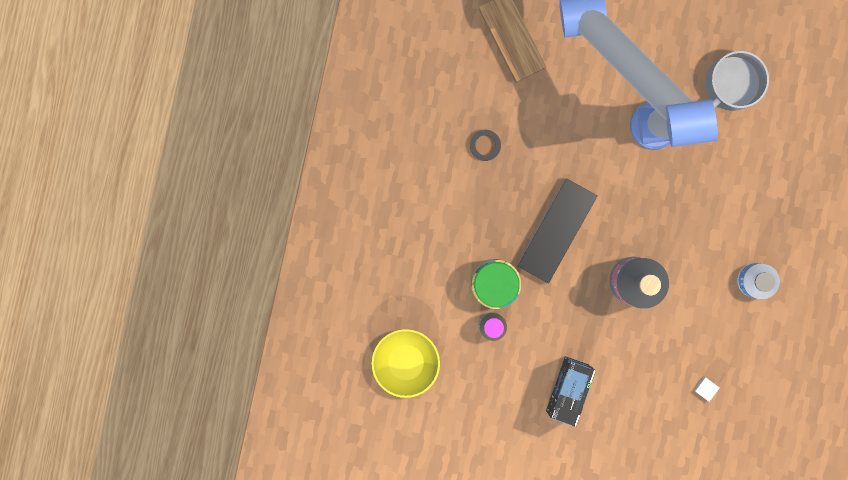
distance camera to the mug @ (737, 81) = 4.0 metres
the bottle @ (639, 282) distance from viewpoint = 3.7 metres
the jar @ (496, 284) distance from viewpoint = 3.9 metres
the mug @ (737, 81) to pixel (43, 267) dist = 1.4 metres
the jar @ (496, 284)–pixel (76, 402) distance = 1.1 metres
depth at pixel (76, 402) = 4.6 metres
more distant: pixel (530, 251) or pixel (43, 267) = pixel (43, 267)
